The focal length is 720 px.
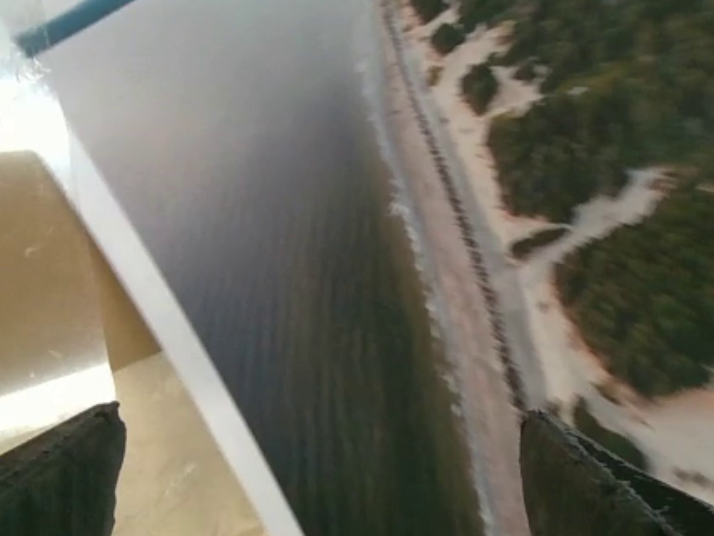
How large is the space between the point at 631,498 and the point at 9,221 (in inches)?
10.49

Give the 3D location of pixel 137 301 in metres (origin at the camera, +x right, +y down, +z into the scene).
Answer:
(-0.101, 0.016, 0.330)

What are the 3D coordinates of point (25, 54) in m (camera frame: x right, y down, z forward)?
(-0.129, -0.083, 0.283)

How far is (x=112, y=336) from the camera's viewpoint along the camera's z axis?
0.324 meters

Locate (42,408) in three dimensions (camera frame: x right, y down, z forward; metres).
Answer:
(-0.137, 0.061, 0.308)

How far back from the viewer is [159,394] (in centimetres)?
34.9

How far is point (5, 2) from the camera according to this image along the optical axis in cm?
27.6

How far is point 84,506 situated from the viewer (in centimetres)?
12.1

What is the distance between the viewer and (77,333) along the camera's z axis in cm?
31.3

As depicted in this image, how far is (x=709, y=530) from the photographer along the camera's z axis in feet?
0.276

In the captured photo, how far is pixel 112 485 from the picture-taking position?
0.134 m

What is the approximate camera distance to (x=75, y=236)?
306 millimetres

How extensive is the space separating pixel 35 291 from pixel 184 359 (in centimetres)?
8.2

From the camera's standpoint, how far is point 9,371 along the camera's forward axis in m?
0.296
